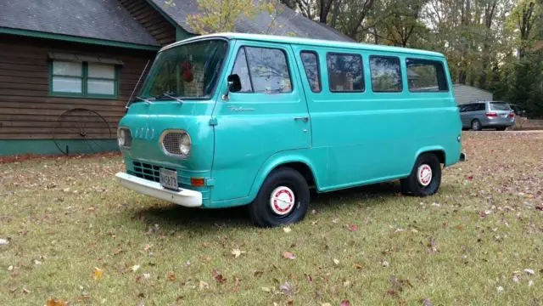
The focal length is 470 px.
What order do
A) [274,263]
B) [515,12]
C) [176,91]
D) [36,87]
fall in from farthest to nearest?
[515,12], [36,87], [176,91], [274,263]

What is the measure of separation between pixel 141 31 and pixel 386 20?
23.2 m

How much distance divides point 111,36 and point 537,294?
11.9m

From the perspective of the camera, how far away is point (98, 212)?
6207 millimetres

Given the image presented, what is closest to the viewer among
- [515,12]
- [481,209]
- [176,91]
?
[176,91]

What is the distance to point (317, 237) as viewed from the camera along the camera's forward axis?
16.4ft

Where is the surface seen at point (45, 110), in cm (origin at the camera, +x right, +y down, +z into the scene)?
(-599, -114, 1241)

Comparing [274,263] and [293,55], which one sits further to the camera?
[293,55]

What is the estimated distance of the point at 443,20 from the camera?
34906 millimetres

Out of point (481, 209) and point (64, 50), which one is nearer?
point (481, 209)

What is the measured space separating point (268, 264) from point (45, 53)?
34.8ft

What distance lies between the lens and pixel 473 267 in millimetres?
4133

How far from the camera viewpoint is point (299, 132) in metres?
5.43

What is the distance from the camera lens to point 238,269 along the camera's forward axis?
13.5 ft

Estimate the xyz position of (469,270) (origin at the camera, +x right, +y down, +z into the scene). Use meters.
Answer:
(1.71, 1.02, 4.05)

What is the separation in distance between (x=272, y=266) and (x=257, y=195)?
119 cm

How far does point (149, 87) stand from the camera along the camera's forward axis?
19.1 ft

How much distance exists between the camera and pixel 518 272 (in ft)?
13.1

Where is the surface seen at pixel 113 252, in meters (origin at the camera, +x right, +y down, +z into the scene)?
(-1.56, 0.97, 4.61)

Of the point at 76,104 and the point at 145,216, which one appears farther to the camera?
the point at 76,104

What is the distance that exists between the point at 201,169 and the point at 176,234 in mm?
945

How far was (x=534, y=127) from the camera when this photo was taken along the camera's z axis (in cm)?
2862

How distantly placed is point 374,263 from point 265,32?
10.9m
